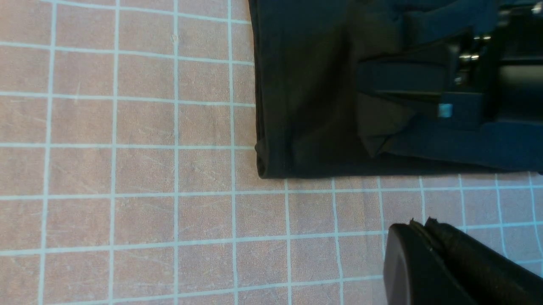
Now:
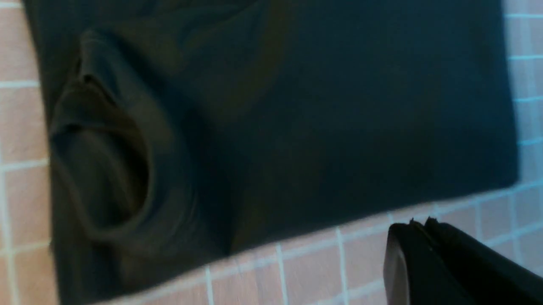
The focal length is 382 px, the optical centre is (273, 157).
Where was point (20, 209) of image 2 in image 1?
[240, 126]
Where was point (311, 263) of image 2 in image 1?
[399, 199]
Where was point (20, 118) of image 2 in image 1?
[245, 80]
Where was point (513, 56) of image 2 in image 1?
out of view
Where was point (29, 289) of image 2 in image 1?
[239, 170]
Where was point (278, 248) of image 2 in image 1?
[378, 183]
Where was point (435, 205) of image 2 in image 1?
[493, 180]
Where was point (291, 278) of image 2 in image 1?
[386, 205]
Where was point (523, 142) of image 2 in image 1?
out of view
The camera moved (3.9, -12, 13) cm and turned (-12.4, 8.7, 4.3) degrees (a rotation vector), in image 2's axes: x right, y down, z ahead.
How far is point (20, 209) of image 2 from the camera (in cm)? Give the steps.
Match in image 1: (240, 126)
Lens distortion: small
With the camera's turn undone = (240, 126) rotated by (12.4, -8.7, -4.3) degrees = (172, 43)
Shift in y = 43 - 209 = -166 px
Pixels from centre = 43 - 157 = -114 px
Depth = (focal length * move down - pixels from centre * move ahead) / shift = (382 * (-12) - (-114) * 13) / (-166) = (-4584 - (-1482)) / (-166) = -3102 / (-166) = 18.7 cm
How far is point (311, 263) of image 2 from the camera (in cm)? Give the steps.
Match in image 1: (399, 199)
Lens distortion: small
With the camera's turn undone = (399, 199) rotated by (12.4, -8.7, -4.3) degrees = (337, 109)
Shift in y = 109 - 263 = -154 px
Pixels from centre = 109 - 157 = -48 px
Depth = (focal length * move down - pixels from centre * move ahead) / shift = (382 * (-12) - (-48) * 13) / (-154) = (-4584 - (-624)) / (-154) = -3960 / (-154) = 25.7 cm
